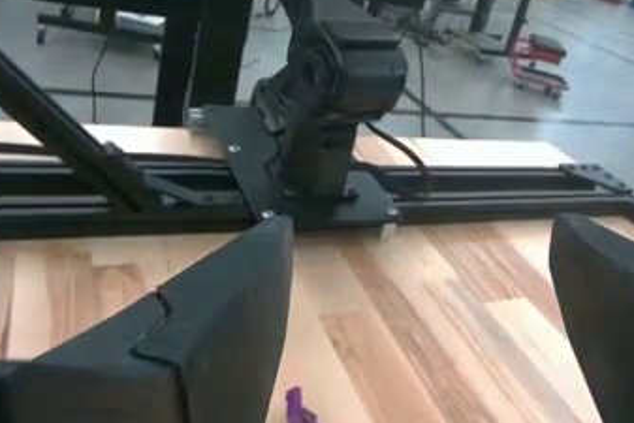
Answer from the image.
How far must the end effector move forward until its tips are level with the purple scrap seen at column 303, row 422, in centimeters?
15 cm ahead.
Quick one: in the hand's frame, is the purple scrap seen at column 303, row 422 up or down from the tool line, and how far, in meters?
The gripper's vertical error to the purple scrap seen at column 303, row 422, expressed in its own frame, is 0.20 m down.
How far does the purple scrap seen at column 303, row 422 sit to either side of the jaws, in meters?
For the purple scrap seen at column 303, row 422: 0.04 m left.
